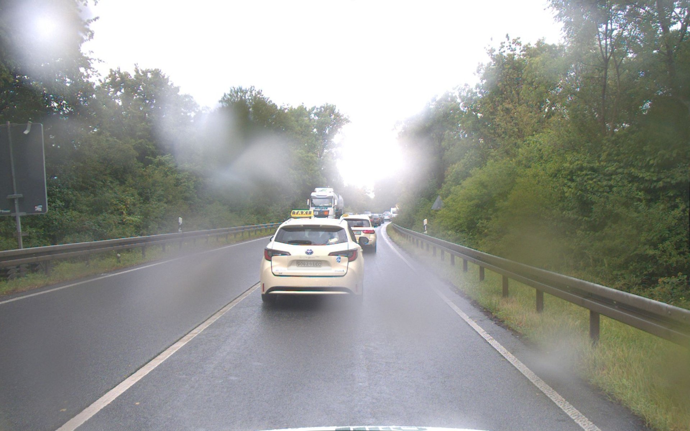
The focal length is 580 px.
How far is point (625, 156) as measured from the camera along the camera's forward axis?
14463 millimetres

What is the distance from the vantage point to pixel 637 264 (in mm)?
12314

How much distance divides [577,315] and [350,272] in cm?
348

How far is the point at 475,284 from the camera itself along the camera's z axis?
38.4 ft

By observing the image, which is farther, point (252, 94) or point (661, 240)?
point (252, 94)

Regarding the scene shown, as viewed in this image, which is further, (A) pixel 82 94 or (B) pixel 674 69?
(A) pixel 82 94

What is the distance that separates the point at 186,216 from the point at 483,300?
2152cm

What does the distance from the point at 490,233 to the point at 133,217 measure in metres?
13.5

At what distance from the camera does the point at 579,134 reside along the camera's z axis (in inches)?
672

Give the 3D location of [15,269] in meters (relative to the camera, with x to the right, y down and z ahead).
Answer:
(-7.45, 1.21, 12.89)

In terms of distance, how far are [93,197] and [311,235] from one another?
53.2 ft

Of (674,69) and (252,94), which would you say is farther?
(252,94)

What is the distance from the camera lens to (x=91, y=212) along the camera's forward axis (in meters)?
22.0

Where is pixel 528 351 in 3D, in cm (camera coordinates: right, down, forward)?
(212, 159, 692)

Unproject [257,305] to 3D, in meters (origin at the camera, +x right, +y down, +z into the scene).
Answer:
(-1.50, 1.43, 9.29)

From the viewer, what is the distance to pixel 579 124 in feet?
56.4

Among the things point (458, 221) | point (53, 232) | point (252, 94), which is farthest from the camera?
point (252, 94)

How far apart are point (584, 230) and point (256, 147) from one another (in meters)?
41.1

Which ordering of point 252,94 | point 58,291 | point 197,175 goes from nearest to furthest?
point 58,291
point 197,175
point 252,94

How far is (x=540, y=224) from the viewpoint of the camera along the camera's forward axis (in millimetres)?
17798

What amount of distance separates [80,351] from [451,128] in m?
44.9

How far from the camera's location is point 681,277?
11833 mm

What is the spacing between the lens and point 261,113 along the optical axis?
196ft
